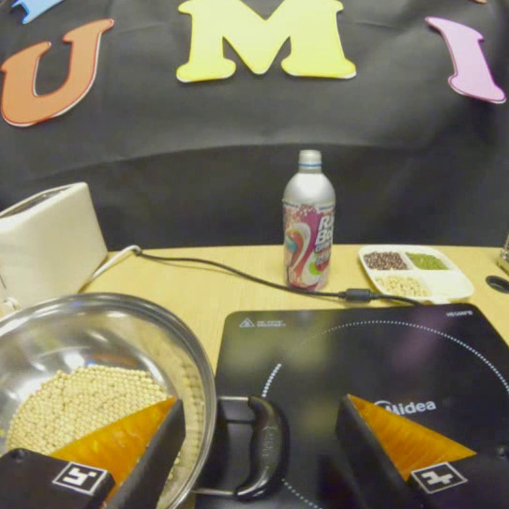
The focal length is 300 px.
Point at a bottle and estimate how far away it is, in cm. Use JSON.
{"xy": [308, 221], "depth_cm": 35.1}
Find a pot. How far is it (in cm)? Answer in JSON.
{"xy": [77, 339], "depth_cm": 26.0}
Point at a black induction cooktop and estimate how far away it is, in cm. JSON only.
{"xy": [406, 366], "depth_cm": 21.6}
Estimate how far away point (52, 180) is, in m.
0.55
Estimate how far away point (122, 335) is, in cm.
25.8
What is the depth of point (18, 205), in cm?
36.4
